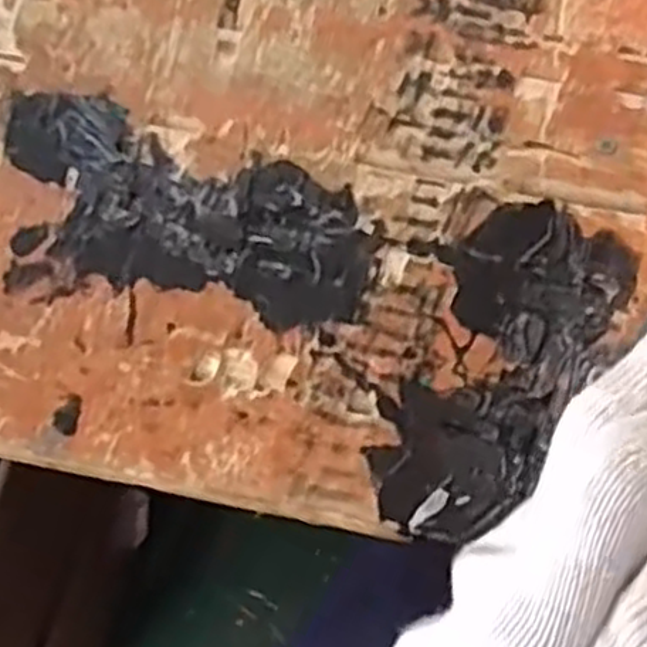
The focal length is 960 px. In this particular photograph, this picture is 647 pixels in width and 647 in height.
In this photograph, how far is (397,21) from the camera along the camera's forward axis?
445mm

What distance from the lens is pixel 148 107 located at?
449 millimetres

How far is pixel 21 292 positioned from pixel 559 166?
238 mm

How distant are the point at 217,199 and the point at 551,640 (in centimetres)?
26.6

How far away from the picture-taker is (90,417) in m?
0.412

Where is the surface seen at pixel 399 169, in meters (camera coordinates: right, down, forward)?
(0.034, -0.066, 0.422)

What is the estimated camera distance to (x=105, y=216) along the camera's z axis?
0.436 meters

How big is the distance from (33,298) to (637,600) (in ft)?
0.991

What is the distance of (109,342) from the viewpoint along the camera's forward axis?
0.420 metres

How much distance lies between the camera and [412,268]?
407 millimetres

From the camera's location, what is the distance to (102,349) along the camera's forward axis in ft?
1.379

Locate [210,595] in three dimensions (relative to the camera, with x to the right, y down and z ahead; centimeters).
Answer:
(-13.7, 33.9, 119.8)

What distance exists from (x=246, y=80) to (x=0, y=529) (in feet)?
1.858

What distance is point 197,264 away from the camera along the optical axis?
0.422 m

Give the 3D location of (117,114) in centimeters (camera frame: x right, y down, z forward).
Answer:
(-8.9, -9.1, 44.9)

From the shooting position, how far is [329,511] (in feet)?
1.264
